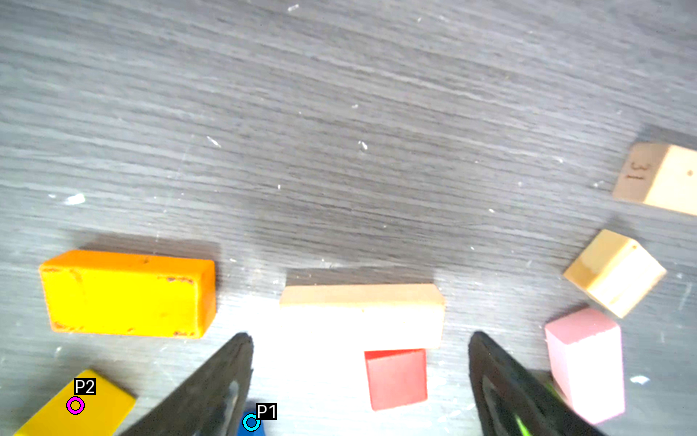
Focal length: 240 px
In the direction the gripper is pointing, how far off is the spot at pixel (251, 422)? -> 0.006 m
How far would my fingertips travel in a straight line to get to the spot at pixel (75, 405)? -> 0.121 m
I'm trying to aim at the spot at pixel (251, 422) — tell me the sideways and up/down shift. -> 0.053 m left, 0.060 m down
